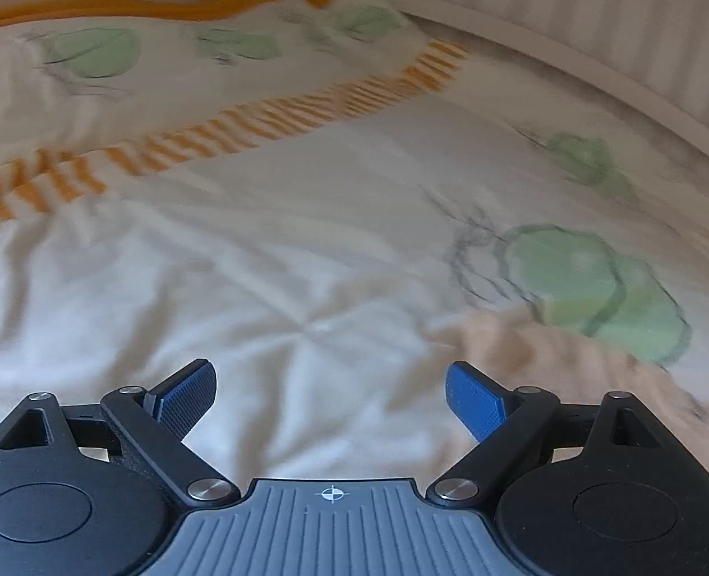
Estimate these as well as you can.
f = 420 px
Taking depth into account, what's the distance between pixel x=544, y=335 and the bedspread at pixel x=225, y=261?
approximately 8.8 inches
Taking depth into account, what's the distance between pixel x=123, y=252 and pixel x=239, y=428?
approximately 5.4 inches
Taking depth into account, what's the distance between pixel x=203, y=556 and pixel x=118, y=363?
approximately 6.0 inches
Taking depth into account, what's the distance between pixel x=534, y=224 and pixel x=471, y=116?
approximately 15.1 inches
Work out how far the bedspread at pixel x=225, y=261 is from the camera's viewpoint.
approximately 9.7 inches
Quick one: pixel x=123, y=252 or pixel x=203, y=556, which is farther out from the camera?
pixel x=123, y=252
